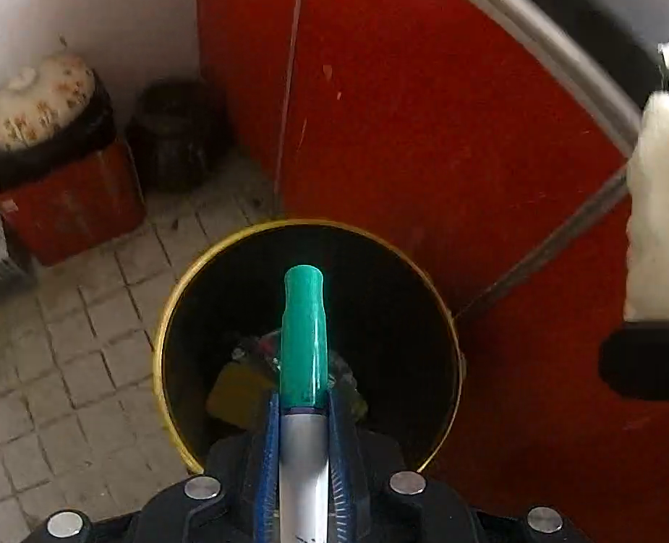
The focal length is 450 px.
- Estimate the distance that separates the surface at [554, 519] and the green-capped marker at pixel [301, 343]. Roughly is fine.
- 8 centimetres.
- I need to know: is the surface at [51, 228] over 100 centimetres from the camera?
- No.
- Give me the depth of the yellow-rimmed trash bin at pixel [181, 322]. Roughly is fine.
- 36 centimetres.
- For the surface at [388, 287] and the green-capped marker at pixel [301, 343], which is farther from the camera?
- The surface at [388, 287].
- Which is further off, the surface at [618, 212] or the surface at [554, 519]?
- The surface at [618, 212].
